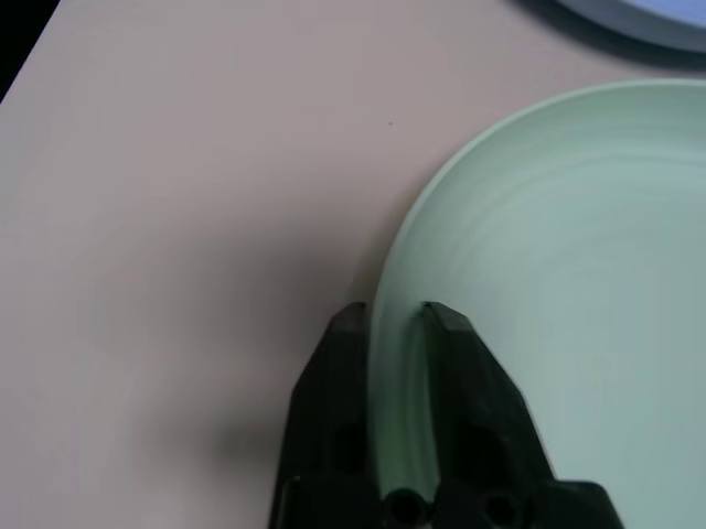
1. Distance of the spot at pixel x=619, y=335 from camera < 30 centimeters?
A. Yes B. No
A.
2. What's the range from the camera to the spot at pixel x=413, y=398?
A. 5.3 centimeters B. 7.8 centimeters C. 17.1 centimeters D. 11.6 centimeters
D.
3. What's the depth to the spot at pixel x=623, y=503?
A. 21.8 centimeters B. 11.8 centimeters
B.
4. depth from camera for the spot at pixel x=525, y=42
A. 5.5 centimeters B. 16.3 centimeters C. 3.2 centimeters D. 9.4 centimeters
B.
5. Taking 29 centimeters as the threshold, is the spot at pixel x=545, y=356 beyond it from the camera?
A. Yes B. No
B.
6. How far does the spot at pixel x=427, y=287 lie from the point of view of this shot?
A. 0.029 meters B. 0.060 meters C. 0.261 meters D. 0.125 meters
D.
